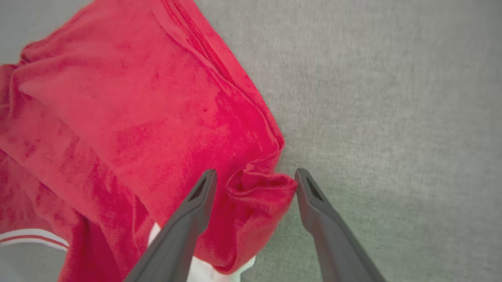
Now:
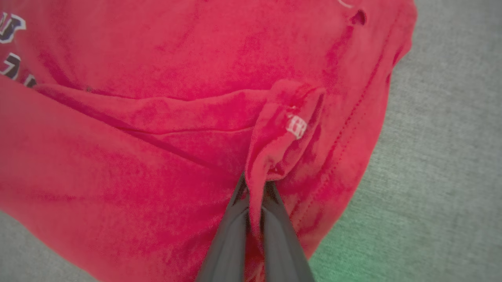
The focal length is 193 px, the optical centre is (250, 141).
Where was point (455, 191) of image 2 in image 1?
[408, 53]
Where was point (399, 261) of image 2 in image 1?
[377, 100]
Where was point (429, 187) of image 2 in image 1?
[389, 53]
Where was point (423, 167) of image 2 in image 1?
[383, 42]
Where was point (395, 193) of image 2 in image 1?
[366, 60]
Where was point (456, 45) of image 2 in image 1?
out of view
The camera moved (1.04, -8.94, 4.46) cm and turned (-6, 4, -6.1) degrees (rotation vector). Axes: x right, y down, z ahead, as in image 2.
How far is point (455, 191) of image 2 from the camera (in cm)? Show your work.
Match in image 1: (408, 53)
Lens distortion: too large to triangulate
Depth ≈ 8.9 cm
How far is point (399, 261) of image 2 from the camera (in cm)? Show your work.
Match in image 1: (377, 100)
Lens distortion: small
Corrected for the turn = (377, 100) rotated by (6, -4, 6.1) degrees = (366, 94)
Disparity in y = 94 - 261 = -167 px
Pixels from centre = 94 - 141 = -47 px
Depth = (focal length · move down - pixels from centre · move ahead) / disparity = (193 · (-8.94) - (-47) · 4.46) / (-167) = (-1725.42 - (-209.62)) / (-167) = -1515.8 / (-167) = 9.1 cm
